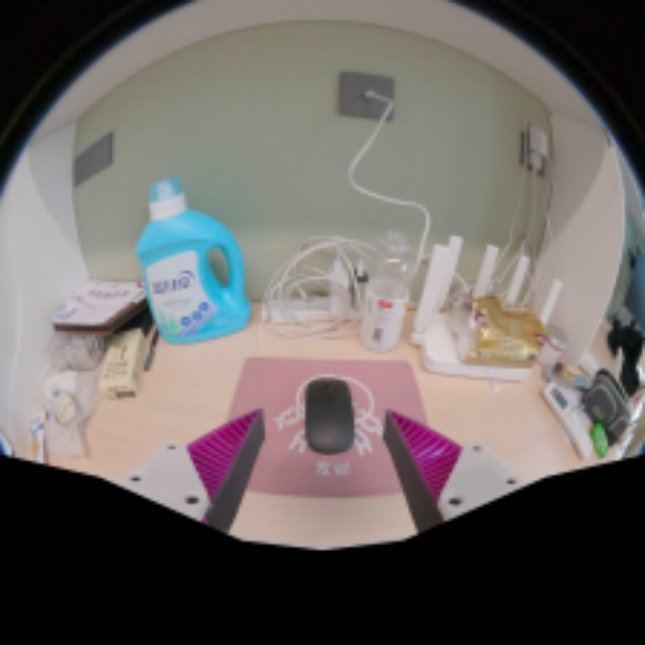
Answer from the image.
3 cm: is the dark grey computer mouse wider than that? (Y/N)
Y

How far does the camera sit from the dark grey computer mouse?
29.5 cm

